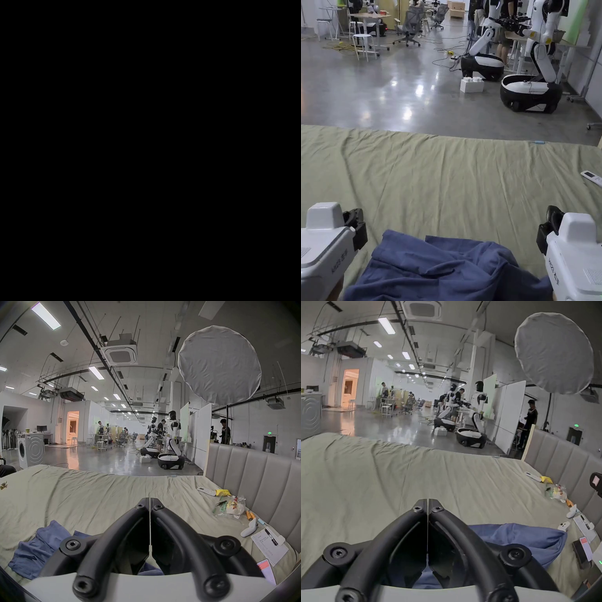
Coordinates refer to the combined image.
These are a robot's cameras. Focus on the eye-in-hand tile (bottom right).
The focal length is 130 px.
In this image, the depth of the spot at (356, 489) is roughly 15.2 in.
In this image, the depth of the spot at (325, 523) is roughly 8.1 in.
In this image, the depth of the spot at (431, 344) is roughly 210.4 in.
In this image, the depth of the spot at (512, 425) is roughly 110.6 in.
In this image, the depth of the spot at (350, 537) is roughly 8.6 in.
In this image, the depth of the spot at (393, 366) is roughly 228.8 in.
